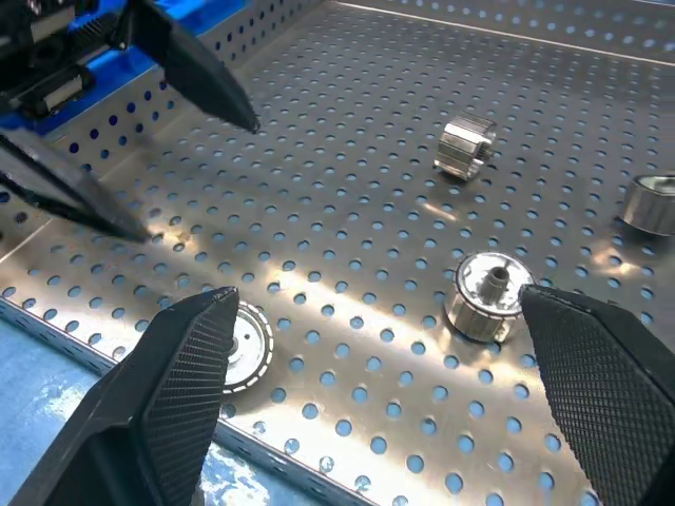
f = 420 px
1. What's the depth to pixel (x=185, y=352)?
72 millimeters
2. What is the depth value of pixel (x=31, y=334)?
200 millimeters
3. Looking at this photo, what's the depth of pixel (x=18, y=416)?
176 millimeters
